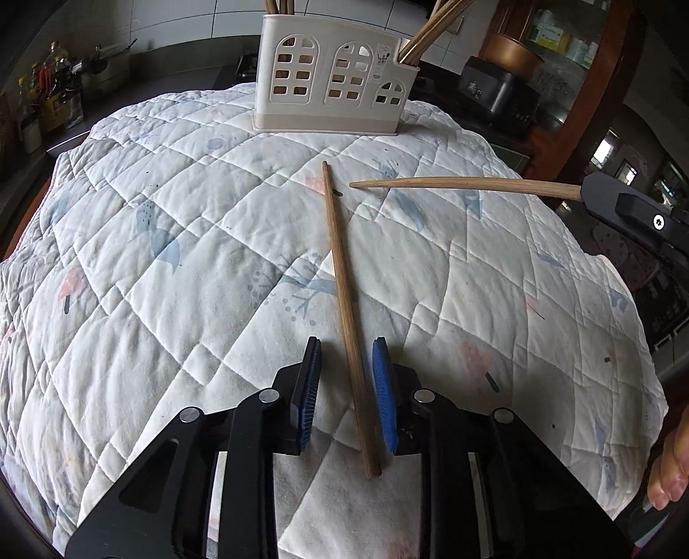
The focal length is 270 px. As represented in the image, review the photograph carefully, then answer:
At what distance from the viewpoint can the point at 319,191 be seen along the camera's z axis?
0.208 m

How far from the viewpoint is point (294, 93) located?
0.776 ft

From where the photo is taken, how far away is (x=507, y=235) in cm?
24.1

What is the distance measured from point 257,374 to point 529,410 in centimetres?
16.8

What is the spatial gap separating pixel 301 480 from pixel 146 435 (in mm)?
75

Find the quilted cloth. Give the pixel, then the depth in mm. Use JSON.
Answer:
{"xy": [172, 267], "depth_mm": 136}

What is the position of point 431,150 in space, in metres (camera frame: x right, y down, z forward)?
(0.116, -0.178, 0.326)

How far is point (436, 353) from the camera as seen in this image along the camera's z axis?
14.2 cm

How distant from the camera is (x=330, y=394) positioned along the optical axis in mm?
116

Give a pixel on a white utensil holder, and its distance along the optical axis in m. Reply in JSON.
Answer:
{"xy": [332, 78], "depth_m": 0.231}

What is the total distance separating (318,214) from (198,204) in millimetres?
93

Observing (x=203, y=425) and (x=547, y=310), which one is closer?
(x=203, y=425)

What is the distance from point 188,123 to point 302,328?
320 mm

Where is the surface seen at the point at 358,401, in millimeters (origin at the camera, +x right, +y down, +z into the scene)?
(5, 57, 114)

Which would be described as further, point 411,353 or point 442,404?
point 411,353

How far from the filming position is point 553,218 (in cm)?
31.2

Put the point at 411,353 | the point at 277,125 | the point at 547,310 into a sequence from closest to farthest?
the point at 411,353 < the point at 547,310 < the point at 277,125

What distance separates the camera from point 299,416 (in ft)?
0.233

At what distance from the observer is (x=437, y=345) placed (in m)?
0.145
